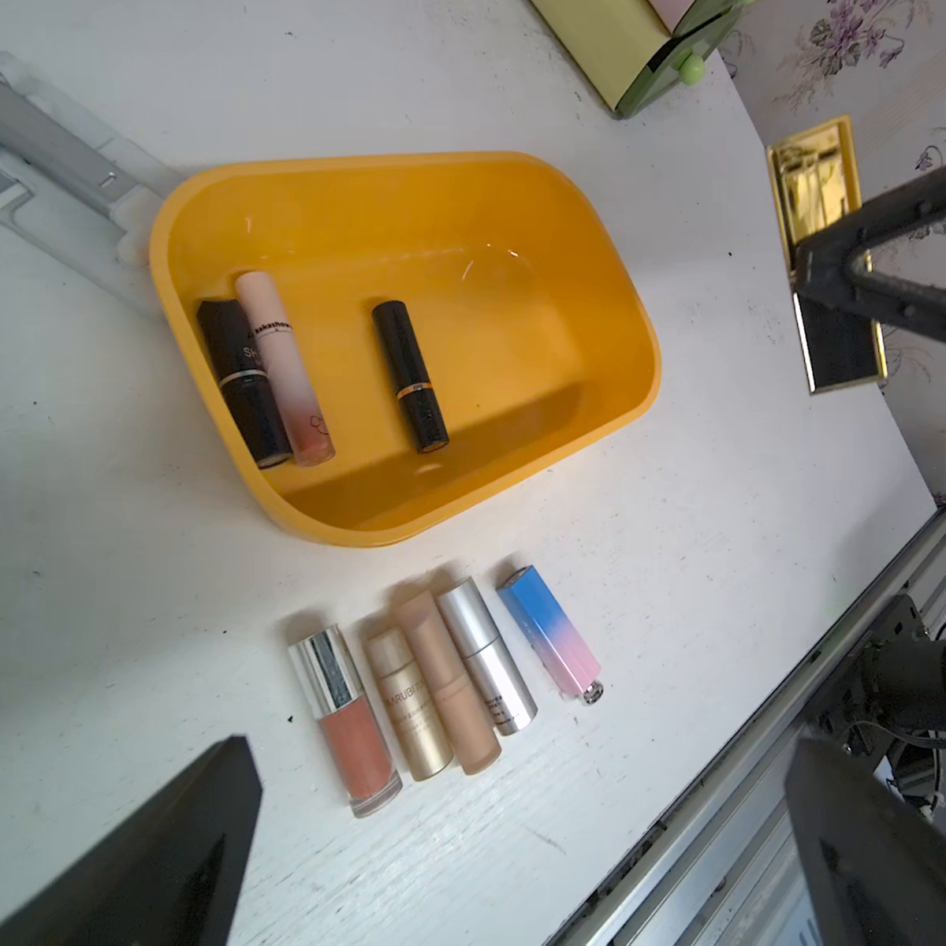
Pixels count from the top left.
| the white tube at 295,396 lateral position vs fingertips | Left 11.7 centimetres. |
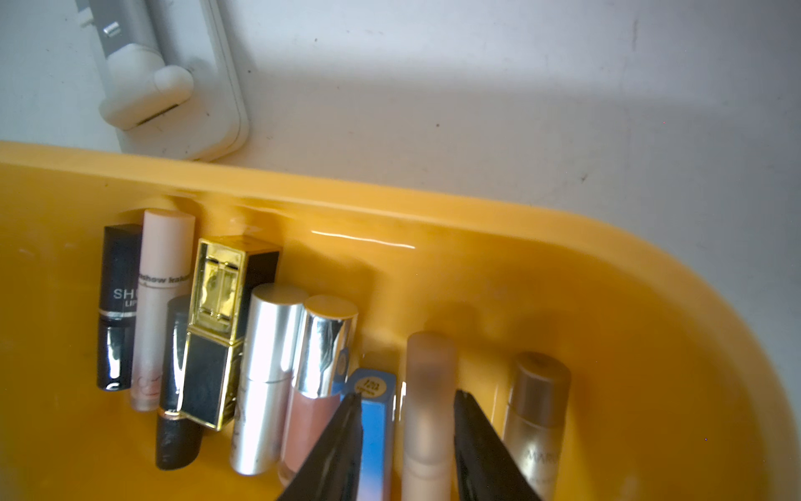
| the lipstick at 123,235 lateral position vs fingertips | Left 12.7 centimetres. |
